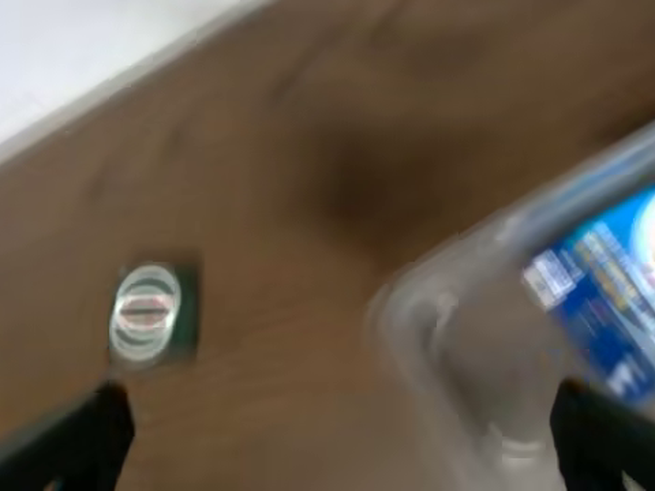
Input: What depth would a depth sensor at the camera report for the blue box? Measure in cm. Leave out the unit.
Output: 24.3
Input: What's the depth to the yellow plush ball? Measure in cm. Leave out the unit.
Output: Not in view.
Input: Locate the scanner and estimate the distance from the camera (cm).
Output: Not found.
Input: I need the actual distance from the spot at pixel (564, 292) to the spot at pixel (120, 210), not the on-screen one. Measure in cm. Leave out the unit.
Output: 35.8
